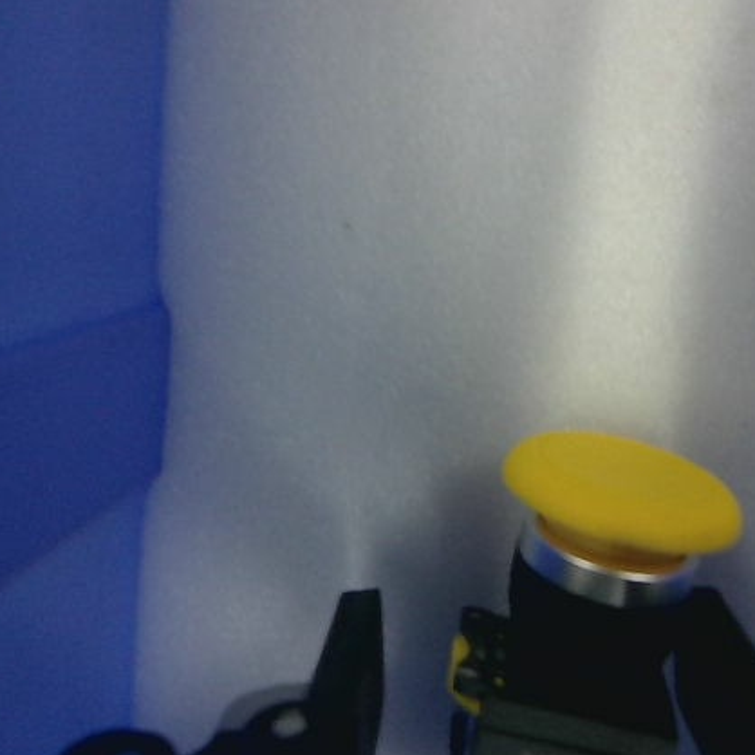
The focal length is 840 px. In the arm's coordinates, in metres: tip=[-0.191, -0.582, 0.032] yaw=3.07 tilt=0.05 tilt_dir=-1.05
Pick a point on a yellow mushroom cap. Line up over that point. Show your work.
Yellow mushroom cap: at (620, 494)
Where the gripper would land: (527, 634)
Error right in the picture ≈ 0.016 m
Error up in the picture ≈ 0.029 m
Picture right, in the arm's axes = (cos(yaw), sin(yaw)) = (cos(3.07), sin(3.07)) = (-0.997, 0.072)
Picture up, in the arm's axes = (-sin(yaw), cos(yaw)) = (-0.072, -0.997)
Move = error right * picture right + error up * picture up = 0.016 * (-0.997, 0.072) + 0.029 * (-0.072, -0.997) = (-0.018, -0.028) m
Target = tip + move = (-0.191, -0.582) + (-0.018, -0.028) = (-0.209, -0.610) m
Distance to move = sqrt((-0.018)^2 + (-0.028)^2) = 0.033 m
Already lined up (within 0.02 m)? 0.033 >= 0.02, so no
